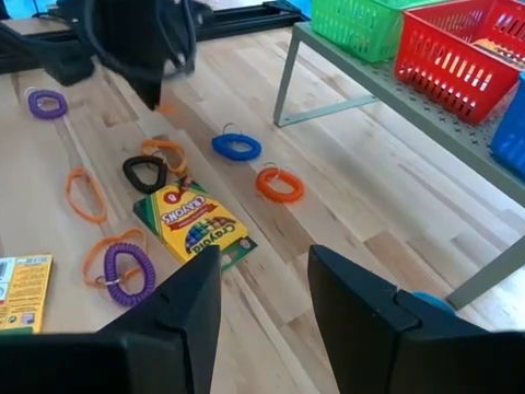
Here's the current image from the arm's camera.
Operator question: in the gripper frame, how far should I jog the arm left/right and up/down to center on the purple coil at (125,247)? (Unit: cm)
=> 11.3 to the left, then 10.0 down
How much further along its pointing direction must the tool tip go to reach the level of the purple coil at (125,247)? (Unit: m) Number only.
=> 0.185
